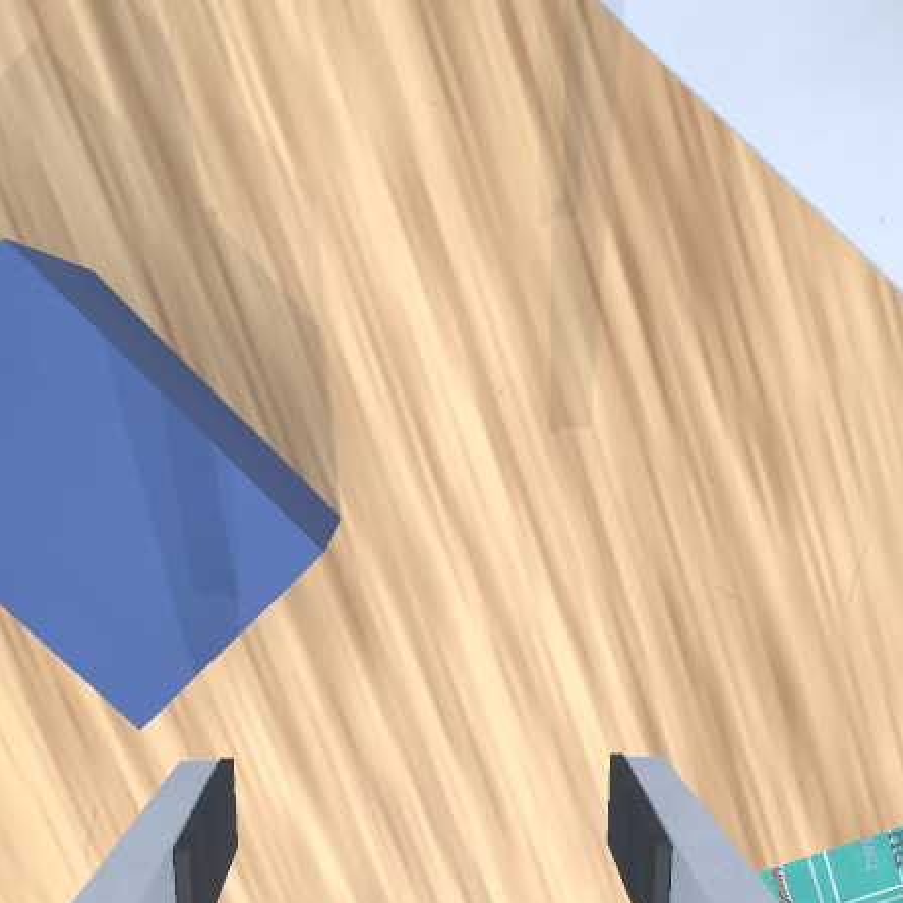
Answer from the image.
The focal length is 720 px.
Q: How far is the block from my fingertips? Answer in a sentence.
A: I'd put it at 8.4 cm.
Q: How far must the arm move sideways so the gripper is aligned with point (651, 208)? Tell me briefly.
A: 5.3 cm to the right, more or less.
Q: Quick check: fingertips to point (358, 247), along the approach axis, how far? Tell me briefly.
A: Roughly 5.7 cm.
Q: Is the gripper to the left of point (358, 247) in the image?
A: Nope.
